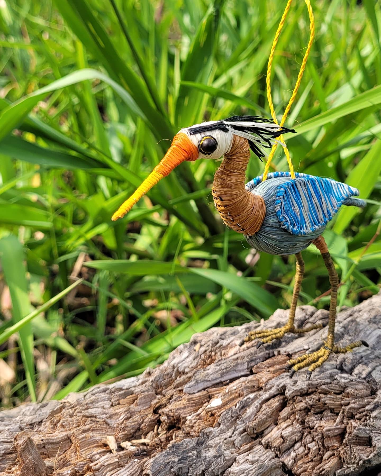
(1) The woven bird figurine — depth? (Unit: centimetres) Tell me briefly.
Solution: 26.5 cm, roughly.
(2) From where the camera stands, is the point at (323, 399) or the point at (300, 316) closer? Answer in a sentence.
Solution: Pretty sure it's the point at (323, 399).
(3) I'd like to know the distance between the woven bird figurine @ (264, 209) and the point at (300, 316). (Unit: centimetres) Answer in a sentence.
Solution: It comes to 7.8 cm.
(4) What is the distance between the camera and the point at (200, 368)? (Unit: centimetres) Tell me briefly.
Solution: 29.6 cm or so.
(5) Distance, the point at (200, 368) to the point at (323, 399)? (Unit: centimetres) Tell me briefly.
Solution: Roughly 5.6 cm in a straight line.
